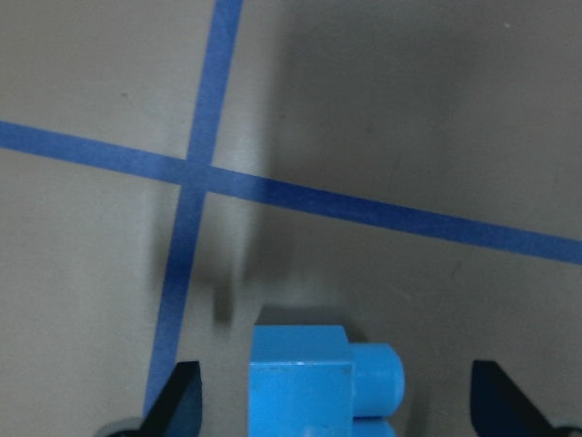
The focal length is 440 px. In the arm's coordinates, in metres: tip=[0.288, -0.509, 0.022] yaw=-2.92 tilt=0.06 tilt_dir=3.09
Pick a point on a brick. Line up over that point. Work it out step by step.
Brick: pixel (302, 379)
Going straight down, the gripper lands at: (339, 368)
Offset right in the picture ≈ -0.014 m
Offset up in the picture ≈ -0.002 m
Picture right, in the arm's axes = (cos(yaw), sin(yaw)) = (cos(-2.92), sin(-2.92)) = (-0.976, -0.220)
Picture up, in the arm's axes = (-sin(yaw), cos(yaw)) = (0.220, -0.976)
Move = offset right · picture right + offset up · picture up = -0.014 · (-0.976, -0.220) + (-0.002) · (0.220, -0.976) = (0.013, 0.005) m
Target = tip + move = (0.288, -0.509) + (0.013, 0.005) = (0.301, -0.504) m
Distance to move = √(0.013² + 0.005²) = 0.014 m
Lined up to begin with (within 0.02 m)? 0.014 < 0.02, so yes
